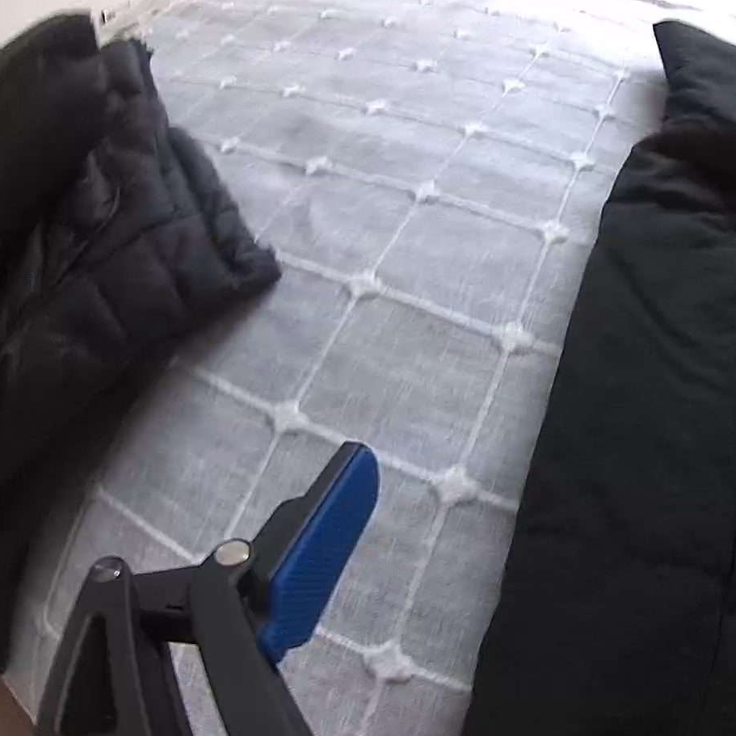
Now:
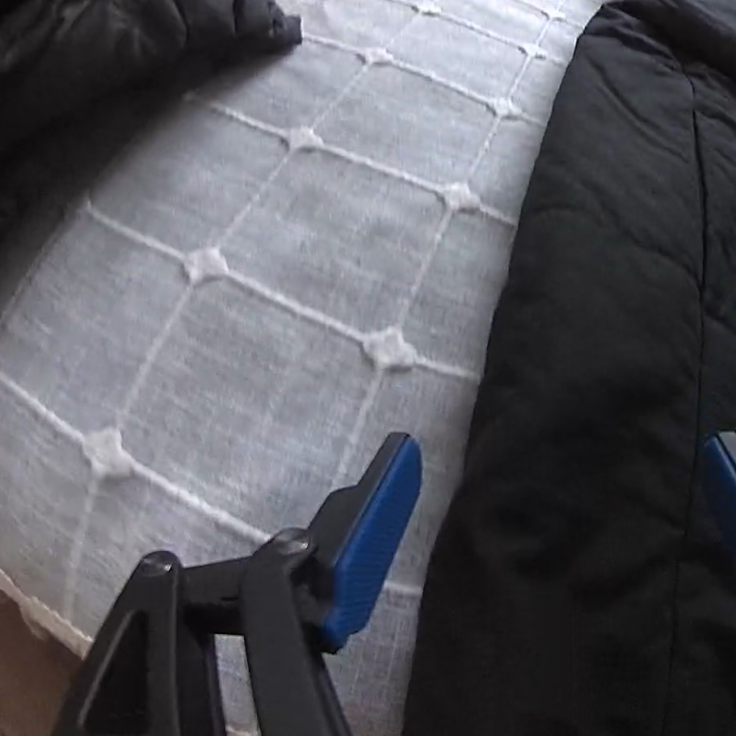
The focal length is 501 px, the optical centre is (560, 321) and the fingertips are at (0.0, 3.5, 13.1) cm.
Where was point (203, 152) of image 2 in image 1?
[194, 433]
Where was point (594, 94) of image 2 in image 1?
[615, 317]
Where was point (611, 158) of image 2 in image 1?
[629, 425]
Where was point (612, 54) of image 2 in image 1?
[643, 231]
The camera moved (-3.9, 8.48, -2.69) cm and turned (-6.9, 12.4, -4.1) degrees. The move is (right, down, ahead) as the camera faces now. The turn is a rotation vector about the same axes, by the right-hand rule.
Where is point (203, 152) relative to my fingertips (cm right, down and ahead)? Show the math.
Match in image 1: (194, 433)
Lens distortion: too large to triangulate
Estimated depth ≈ 15.4 cm
Right of the camera ≈ -14.3 cm
Down from the camera ≈ -6.8 cm
Offset = (right, down, depth) - fingertips = (-14.3, -6.8, 15.4) - (0.0, 3.5, 13.1) = (-14.3, -10.3, 2.3) cm
If I closed now, would that point be between the fingertips? no
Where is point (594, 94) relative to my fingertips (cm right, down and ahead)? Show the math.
Match in image 1: (615, 317)
Lens distortion: too large to triangulate
Estimated depth ≈ 23.0 cm
Right of the camera ≈ 1.7 cm
Down from the camera ≈ -11.3 cm
Offset = (right, down, depth) - fingertips = (1.7, -11.3, 23.0) - (0.0, 3.5, 13.1) = (1.7, -14.8, 9.9) cm
If I closed now, would that point be between the fingertips? no
